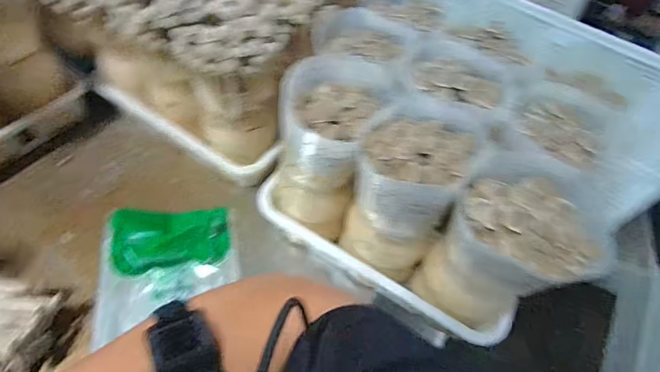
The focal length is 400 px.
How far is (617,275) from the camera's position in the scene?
1554 millimetres

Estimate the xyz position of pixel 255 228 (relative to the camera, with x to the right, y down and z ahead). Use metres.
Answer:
(-0.140, 0.079, 0.753)

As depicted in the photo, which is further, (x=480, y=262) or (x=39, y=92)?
(x=39, y=92)

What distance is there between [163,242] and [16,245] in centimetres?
26.1

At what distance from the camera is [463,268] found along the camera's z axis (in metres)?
0.516

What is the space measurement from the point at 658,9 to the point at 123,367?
2104 millimetres

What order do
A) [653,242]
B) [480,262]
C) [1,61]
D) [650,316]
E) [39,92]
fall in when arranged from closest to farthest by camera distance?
[480,262] → [1,61] → [39,92] → [650,316] → [653,242]

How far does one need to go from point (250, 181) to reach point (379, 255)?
28.7 cm

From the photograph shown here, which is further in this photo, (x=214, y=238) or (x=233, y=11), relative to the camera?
(x=214, y=238)

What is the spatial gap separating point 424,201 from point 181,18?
455 mm

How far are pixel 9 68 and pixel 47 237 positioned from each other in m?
0.321

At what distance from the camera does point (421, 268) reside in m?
0.669

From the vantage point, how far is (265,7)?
621 millimetres

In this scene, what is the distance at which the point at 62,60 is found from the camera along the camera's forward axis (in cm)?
78.5

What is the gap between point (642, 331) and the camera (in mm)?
1399

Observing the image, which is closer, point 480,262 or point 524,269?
point 524,269

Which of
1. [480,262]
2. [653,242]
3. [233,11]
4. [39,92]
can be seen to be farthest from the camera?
[653,242]

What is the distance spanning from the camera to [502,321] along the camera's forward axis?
61.8 centimetres

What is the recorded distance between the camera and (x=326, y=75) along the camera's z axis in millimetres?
569

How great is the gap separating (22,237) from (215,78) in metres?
0.473

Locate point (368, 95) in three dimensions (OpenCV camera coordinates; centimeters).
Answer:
(5.4, -12.6, 55.7)

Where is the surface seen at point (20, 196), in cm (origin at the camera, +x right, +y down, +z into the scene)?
(-58.9, 2.1, 75.7)

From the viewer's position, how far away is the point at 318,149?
0.514 m
